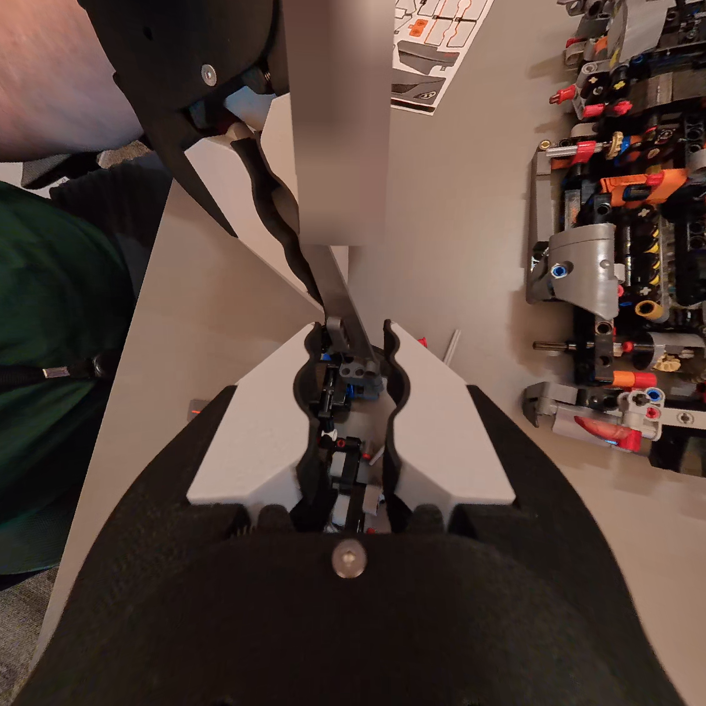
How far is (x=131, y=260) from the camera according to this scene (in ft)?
1.103

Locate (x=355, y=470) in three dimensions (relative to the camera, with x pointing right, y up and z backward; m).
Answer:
(0.001, -0.066, -0.166)

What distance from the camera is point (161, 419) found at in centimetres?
24.3

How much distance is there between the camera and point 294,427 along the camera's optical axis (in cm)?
7.8

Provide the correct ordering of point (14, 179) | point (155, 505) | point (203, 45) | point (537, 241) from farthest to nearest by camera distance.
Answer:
point (14, 179) → point (537, 241) → point (203, 45) → point (155, 505)

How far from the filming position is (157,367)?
0.828 ft

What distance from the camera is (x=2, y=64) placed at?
0.211 metres

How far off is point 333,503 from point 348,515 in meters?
0.011

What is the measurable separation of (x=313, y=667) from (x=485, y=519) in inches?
1.51

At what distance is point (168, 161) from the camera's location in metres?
0.137

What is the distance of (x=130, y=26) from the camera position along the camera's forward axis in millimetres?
105

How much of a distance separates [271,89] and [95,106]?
22.5cm

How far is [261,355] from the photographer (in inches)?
8.97

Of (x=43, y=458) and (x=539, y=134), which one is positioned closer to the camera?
(x=539, y=134)

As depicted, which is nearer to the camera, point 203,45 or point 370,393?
point 203,45

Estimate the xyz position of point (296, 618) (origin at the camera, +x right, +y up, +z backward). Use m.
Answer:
(-0.008, -0.038, -0.043)

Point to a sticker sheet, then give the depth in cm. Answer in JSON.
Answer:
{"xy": [431, 49], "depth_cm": 23.2}
